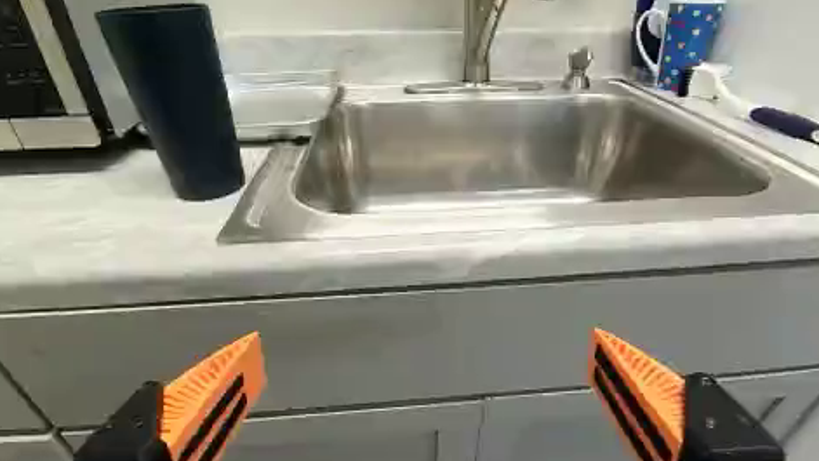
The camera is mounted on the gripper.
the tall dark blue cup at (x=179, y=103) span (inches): 6.7
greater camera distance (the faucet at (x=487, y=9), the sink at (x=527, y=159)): sink
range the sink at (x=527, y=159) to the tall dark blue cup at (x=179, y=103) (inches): 23.2
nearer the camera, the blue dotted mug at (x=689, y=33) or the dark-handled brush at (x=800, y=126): dark-handled brush
